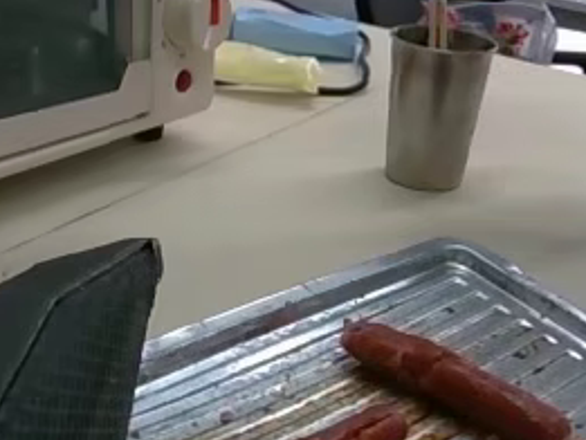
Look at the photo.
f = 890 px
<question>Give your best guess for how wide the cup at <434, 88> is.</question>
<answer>0.053 m</answer>
